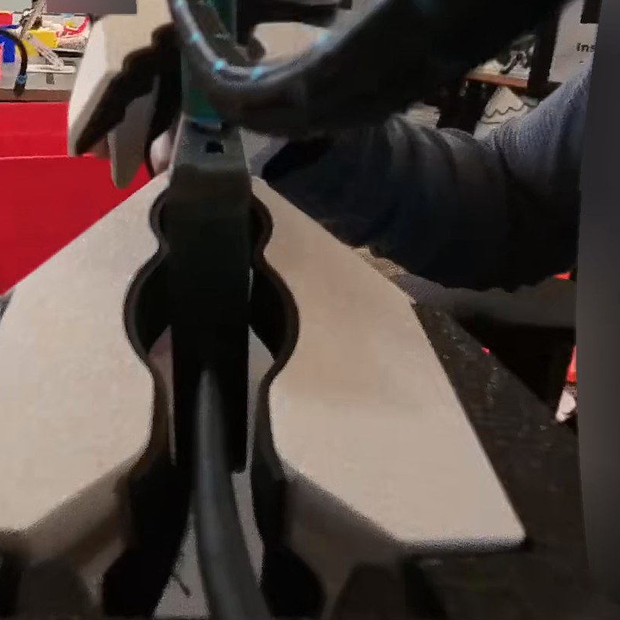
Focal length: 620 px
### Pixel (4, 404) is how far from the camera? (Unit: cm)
~7.4 cm

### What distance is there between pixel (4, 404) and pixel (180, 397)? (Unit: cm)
~3.2 cm

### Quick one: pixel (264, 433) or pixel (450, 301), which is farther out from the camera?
pixel (450, 301)

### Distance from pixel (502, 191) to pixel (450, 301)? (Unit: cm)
~11.0 cm

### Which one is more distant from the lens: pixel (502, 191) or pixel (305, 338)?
pixel (502, 191)

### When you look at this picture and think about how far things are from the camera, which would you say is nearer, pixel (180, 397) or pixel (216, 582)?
pixel (216, 582)

